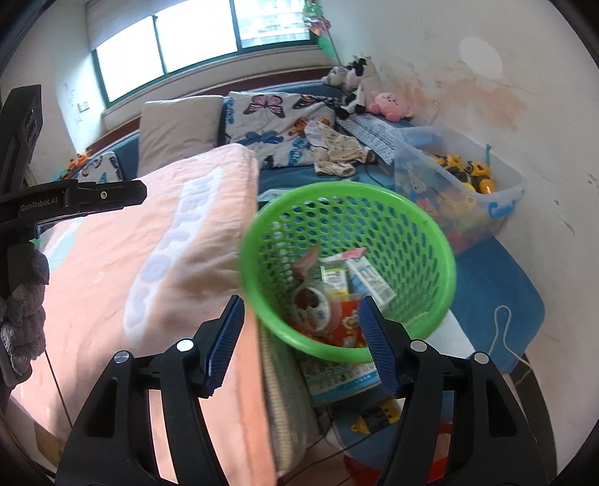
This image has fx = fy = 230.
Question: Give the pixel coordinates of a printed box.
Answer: (341, 378)

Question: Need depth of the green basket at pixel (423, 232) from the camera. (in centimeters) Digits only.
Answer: 29.9

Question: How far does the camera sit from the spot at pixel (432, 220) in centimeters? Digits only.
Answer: 29.0

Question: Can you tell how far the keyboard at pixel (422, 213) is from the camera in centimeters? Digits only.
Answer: not in this picture

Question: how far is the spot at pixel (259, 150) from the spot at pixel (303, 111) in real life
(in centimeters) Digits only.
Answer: 31.3

